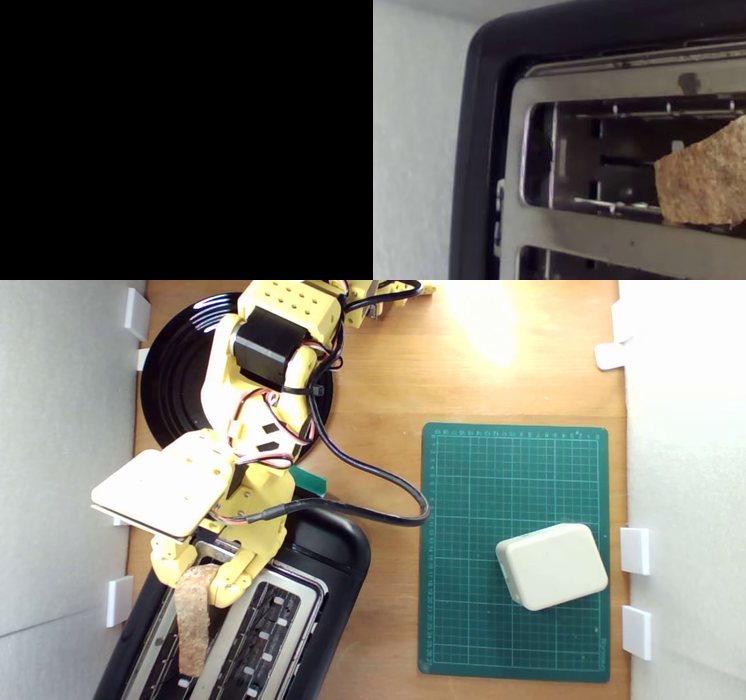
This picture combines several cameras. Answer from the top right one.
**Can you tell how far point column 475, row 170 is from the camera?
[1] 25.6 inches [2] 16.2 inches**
[2] 16.2 inches

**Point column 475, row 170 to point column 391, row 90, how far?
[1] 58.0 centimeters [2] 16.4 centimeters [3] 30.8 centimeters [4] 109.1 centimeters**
[2] 16.4 centimeters

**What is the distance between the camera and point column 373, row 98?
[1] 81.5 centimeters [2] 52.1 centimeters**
[2] 52.1 centimeters

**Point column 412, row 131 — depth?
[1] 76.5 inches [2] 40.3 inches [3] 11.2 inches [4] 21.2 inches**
[4] 21.2 inches

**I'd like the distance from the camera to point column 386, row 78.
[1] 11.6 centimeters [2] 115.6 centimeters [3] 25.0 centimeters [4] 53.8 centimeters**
[4] 53.8 centimeters

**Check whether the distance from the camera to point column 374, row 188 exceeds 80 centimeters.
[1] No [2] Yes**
[1] No

